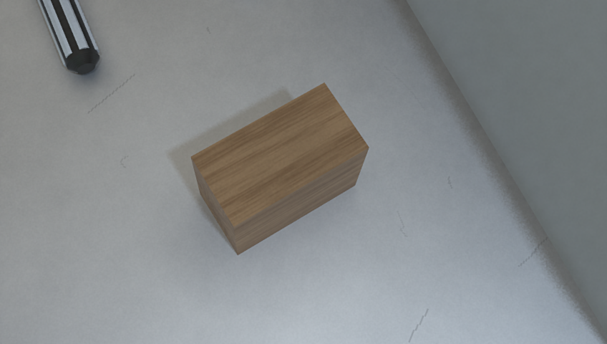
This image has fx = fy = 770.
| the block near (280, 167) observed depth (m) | 0.256 |
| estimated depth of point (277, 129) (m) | 0.260 |
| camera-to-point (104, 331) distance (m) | 0.277 |
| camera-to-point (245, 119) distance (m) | 0.306 |
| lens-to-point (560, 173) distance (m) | 0.268 |
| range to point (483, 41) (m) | 0.279 |
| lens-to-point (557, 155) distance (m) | 0.264 |
